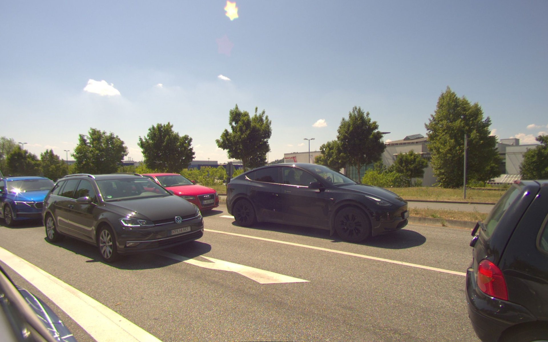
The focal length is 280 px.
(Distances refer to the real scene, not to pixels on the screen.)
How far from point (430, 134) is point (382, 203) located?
2361 centimetres

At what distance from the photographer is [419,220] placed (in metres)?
7.50

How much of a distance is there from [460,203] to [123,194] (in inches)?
547

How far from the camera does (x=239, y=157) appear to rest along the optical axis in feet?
96.5

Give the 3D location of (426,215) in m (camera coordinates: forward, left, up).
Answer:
(7.85, -4.32, -1.20)

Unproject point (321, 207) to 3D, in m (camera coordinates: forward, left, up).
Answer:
(6.00, -1.09, -0.77)

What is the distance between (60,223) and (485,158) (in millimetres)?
27626

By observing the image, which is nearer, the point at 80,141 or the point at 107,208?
the point at 107,208

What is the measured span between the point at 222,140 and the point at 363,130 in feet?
47.0

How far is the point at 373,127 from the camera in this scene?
28420 millimetres

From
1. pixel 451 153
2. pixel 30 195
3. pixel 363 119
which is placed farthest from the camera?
pixel 363 119

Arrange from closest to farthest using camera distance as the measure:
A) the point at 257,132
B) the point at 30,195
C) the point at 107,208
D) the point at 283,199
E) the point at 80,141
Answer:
the point at 107,208 → the point at 283,199 → the point at 30,195 → the point at 257,132 → the point at 80,141

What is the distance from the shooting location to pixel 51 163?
56479 millimetres

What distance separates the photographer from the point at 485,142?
73.8 feet

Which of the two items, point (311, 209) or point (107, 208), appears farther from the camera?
point (311, 209)

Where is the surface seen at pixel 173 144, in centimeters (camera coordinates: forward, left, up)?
(3772, 1277, 331)

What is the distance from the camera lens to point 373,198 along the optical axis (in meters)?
5.65

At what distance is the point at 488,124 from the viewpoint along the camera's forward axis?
22478mm

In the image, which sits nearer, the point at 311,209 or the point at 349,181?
the point at 311,209

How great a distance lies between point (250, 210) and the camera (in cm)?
718

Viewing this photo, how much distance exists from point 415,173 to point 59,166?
6456 cm

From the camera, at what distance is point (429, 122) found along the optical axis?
2530 centimetres

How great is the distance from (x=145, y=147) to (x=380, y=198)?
119 feet
